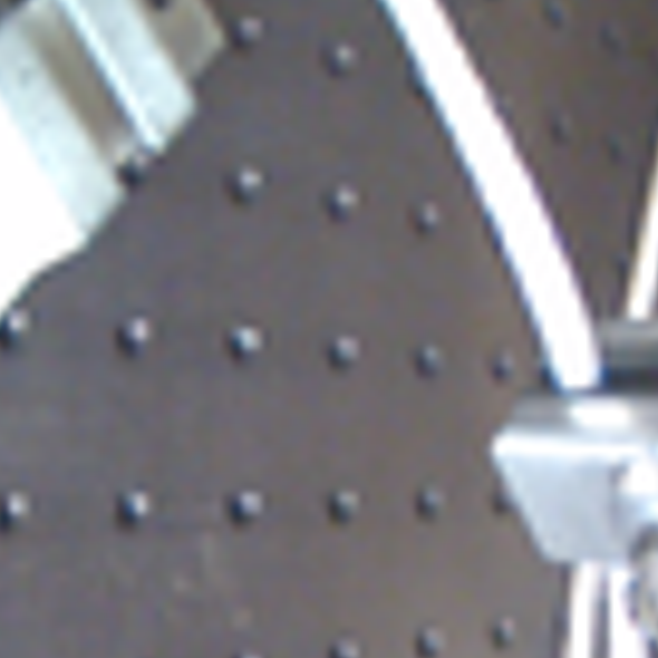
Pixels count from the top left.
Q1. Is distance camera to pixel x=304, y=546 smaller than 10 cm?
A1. no

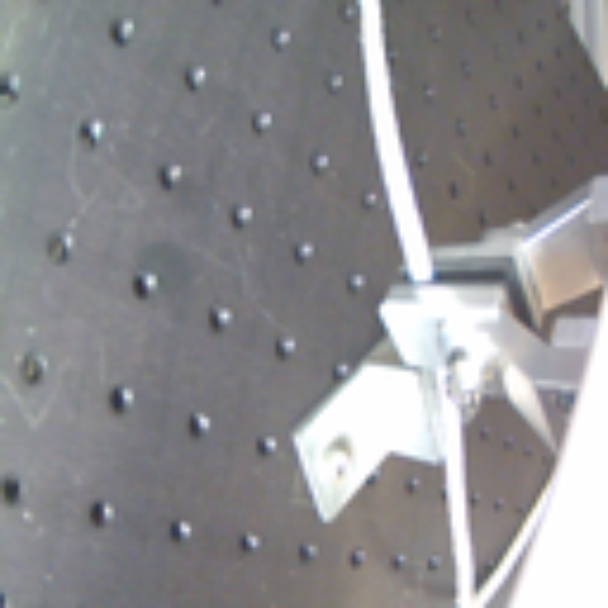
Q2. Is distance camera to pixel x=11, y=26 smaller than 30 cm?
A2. yes

